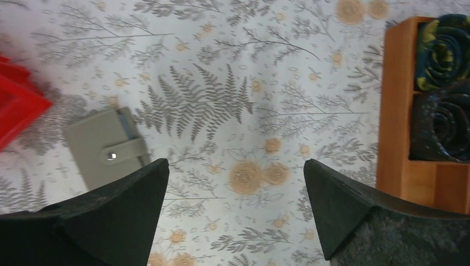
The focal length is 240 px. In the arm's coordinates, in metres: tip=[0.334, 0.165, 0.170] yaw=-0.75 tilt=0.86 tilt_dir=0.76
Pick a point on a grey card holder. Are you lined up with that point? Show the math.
Grey card holder: pixel (105, 141)
Spot straight below the gripper: (228, 147)
Offset right in the picture ≈ -0.151 m
Offset up in the picture ≈ 0.010 m
Picture right, in the arm's axes = (cos(yaw), sin(yaw)) = (cos(-0.75), sin(-0.75)) = (0.732, -0.682)
Picture up, in the arm's axes = (-sin(yaw), cos(yaw)) = (0.682, 0.732)
Move = offset right × picture right + offset up × picture up = -0.151 × (0.732, -0.682) + 0.010 × (0.682, 0.732) = (-0.104, 0.110) m
Target = tip + move = (0.334, 0.165) + (-0.104, 0.110) = (0.230, 0.275) m
Distance to move = √((-0.104)² + 0.110²) = 0.151 m
Lined up (within 0.02 m)? 0.151 ≥ 0.02, so no
